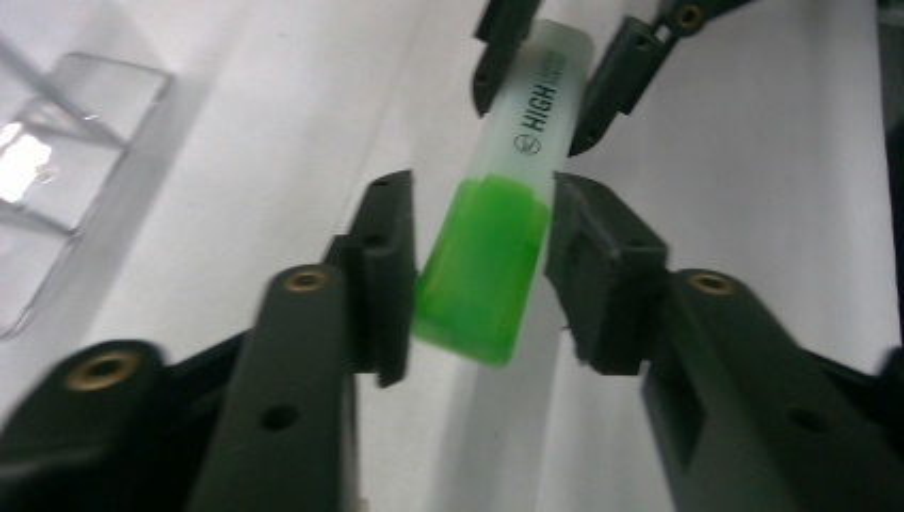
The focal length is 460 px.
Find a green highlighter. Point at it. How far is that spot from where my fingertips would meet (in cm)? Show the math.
Where the fingertips would meet: at (472, 236), depth ≈ 10.8 cm
Green highlighter: at (476, 280), depth ≈ 9.9 cm
Ahead = object depth - fingertip depth = 9.9 - 10.8 = -0.9 cm
Right of the fingertips ≈ 0.0 cm
Down from the fingertips ≈ 1.0 cm
Distance = √(ahead² + right² + down²) = √((-0.9)² + 0.0² + 1.0²) = 1.3 cm
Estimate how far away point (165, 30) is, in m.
0.22
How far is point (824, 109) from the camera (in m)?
0.19
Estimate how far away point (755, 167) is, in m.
0.18
